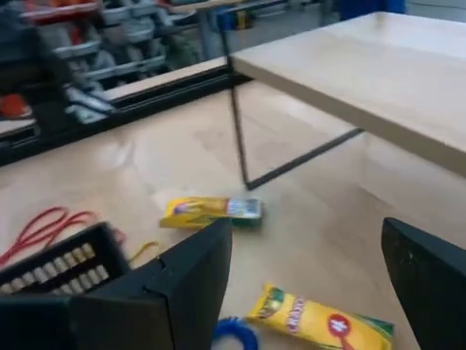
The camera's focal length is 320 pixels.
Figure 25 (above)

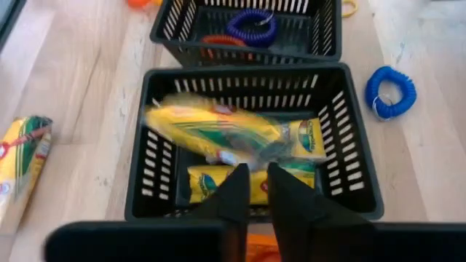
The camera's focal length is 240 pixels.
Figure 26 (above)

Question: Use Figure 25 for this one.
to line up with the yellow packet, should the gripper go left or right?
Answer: Right.

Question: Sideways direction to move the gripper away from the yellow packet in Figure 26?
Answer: Left.

